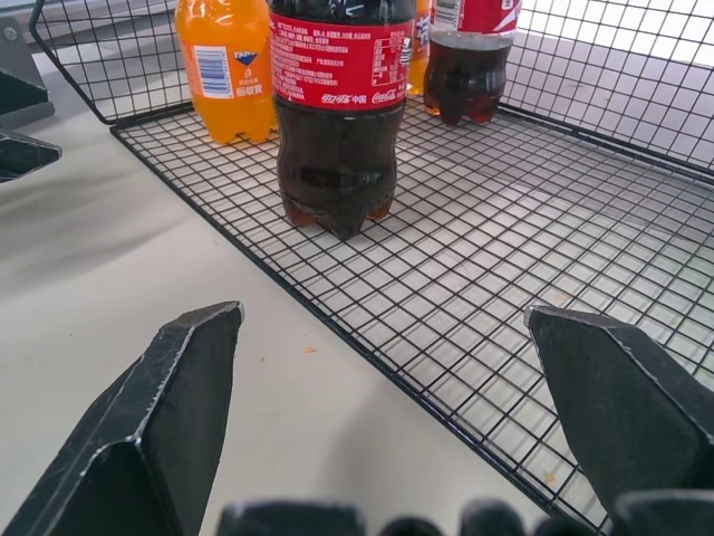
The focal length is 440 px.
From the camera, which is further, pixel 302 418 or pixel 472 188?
pixel 472 188

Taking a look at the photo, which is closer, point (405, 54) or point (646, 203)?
point (405, 54)

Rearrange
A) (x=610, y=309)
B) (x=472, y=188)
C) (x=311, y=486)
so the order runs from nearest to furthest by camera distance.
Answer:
(x=311, y=486) < (x=610, y=309) < (x=472, y=188)

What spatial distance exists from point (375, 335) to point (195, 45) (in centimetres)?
21.1

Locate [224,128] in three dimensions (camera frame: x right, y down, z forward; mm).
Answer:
(-87, -95, 298)

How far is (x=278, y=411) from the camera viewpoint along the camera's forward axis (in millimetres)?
155

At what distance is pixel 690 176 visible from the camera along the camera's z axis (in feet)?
0.966

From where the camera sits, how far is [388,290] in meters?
0.203

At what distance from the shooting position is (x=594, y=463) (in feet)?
0.261

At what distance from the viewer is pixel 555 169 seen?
0.984 feet

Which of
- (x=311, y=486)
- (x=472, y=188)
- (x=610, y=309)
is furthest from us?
(x=472, y=188)

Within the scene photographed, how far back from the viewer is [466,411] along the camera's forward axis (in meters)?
0.155

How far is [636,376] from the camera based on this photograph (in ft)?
0.224

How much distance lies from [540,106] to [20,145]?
370 mm

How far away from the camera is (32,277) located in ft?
0.675

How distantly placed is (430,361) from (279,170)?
0.119 meters

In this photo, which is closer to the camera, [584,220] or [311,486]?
[311,486]

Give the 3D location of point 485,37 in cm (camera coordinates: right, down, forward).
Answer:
(9.1, -15.8, 29.7)

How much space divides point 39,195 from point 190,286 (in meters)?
0.136

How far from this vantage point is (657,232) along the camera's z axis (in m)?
0.246

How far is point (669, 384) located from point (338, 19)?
160 mm

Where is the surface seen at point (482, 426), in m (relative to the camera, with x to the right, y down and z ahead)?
(0.045, 0.054, 0.150)

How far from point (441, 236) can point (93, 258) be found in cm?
17.9
